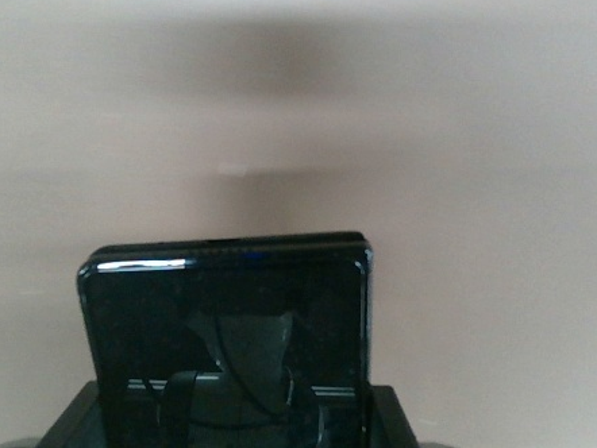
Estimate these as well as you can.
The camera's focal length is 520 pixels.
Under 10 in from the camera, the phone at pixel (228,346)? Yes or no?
Yes
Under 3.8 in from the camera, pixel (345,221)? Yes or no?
No
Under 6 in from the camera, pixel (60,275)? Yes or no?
No
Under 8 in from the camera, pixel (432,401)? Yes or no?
No
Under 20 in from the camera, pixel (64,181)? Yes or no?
Yes
